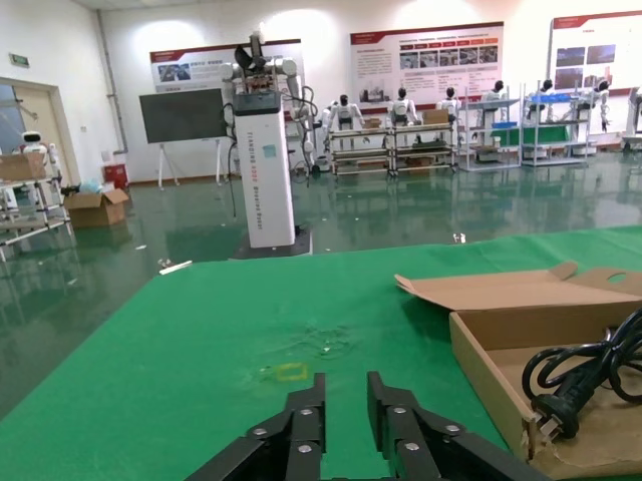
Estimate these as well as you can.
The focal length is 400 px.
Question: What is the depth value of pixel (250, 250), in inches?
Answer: 116.2 in

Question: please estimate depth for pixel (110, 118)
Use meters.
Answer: 6.529 m

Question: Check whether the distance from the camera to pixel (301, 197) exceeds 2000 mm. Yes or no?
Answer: Yes

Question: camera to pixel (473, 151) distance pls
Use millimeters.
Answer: 5903 mm

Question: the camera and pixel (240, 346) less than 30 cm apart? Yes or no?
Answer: No

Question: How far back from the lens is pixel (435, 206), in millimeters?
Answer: 4055 mm

